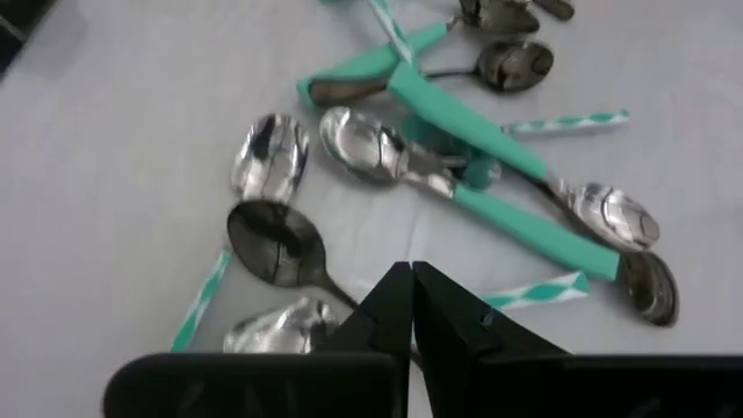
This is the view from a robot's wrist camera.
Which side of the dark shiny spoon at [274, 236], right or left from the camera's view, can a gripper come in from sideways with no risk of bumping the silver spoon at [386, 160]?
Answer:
left
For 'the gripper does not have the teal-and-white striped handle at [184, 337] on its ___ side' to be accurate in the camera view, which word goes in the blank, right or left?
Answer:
right
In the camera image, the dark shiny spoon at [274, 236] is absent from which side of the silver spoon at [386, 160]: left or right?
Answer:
right
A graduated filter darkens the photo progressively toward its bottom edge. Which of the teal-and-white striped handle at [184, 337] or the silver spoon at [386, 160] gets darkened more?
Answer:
the teal-and-white striped handle
